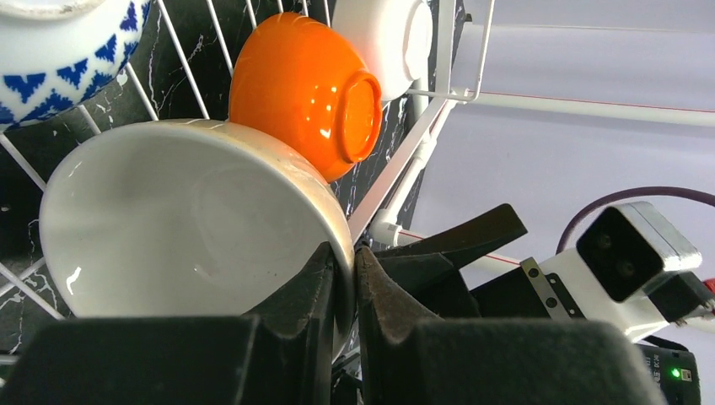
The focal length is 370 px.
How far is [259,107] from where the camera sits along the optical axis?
0.196m

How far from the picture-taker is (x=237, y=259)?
0.562ft

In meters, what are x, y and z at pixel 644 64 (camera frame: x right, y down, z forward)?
(0.575, -0.277, 0.704)

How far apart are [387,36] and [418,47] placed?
37 mm

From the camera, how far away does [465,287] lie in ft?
0.761

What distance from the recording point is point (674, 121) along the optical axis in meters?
0.607

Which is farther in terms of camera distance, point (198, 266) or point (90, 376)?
point (198, 266)

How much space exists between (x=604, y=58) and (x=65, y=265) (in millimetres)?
924

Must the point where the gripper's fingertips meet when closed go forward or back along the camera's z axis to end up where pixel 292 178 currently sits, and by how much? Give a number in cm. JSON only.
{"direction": "back", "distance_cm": 3.4}

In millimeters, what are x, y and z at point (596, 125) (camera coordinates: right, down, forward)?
(494, -163, 725)

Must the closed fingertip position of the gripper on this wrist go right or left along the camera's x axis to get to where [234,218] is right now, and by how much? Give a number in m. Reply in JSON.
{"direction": "left", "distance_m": 0.050}

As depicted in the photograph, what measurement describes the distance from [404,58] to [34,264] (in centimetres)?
26.3

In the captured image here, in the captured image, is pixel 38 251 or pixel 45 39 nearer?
pixel 45 39

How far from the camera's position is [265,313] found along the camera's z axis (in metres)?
0.077

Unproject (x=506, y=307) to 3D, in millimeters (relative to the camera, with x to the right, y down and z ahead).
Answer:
(97, 64, 228)

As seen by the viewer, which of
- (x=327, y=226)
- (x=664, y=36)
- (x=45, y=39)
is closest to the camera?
(x=45, y=39)

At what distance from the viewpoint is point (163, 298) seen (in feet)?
0.514

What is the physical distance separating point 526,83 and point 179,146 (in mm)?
831

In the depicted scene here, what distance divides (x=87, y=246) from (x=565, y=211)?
0.797 metres

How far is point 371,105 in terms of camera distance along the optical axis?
9.29 inches

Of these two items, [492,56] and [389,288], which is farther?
[492,56]

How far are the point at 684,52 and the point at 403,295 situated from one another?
2.985 ft

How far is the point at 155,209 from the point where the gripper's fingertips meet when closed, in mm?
81

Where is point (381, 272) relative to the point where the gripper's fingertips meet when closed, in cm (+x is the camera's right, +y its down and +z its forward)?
(1.1, 0.2, -4.2)

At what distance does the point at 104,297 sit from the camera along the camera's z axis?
0.140 meters

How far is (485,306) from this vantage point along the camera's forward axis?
0.233 m

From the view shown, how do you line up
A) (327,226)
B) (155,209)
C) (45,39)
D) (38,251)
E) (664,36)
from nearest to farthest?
1. (45,39)
2. (327,226)
3. (155,209)
4. (38,251)
5. (664,36)
